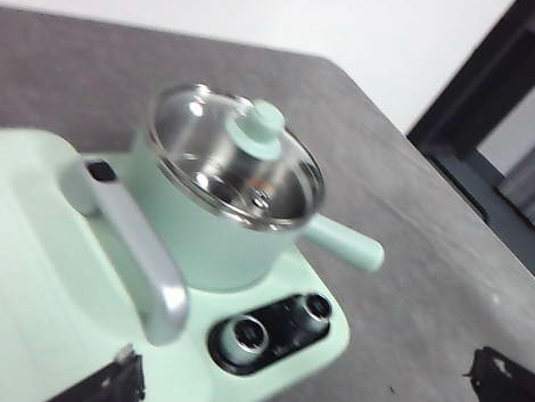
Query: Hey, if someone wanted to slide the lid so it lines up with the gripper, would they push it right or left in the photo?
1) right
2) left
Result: 1) right
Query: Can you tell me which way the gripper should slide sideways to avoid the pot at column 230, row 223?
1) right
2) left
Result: 1) right
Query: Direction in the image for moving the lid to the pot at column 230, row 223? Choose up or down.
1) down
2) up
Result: 1) down
